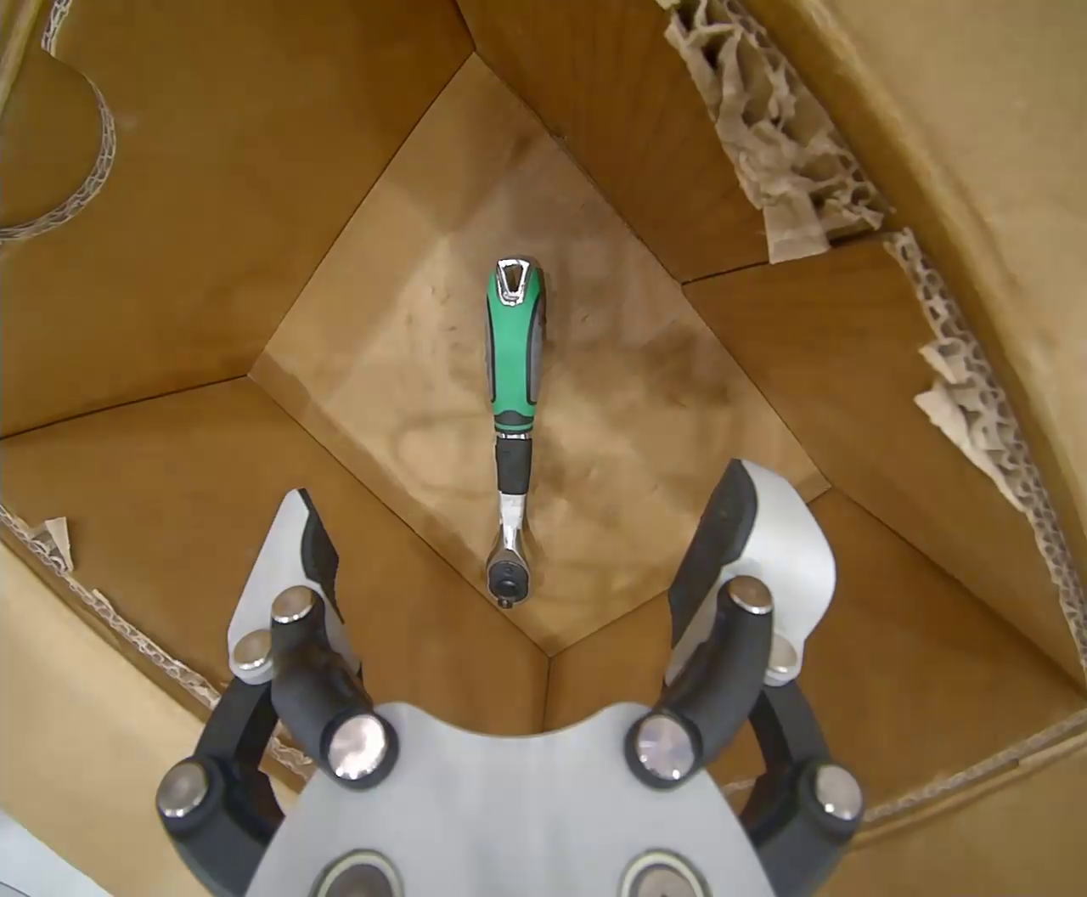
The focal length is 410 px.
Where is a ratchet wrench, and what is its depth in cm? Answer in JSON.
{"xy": [514, 365], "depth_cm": 20.7}
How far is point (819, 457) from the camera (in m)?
0.207
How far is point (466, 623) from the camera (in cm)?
26.6
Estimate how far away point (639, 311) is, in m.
0.214
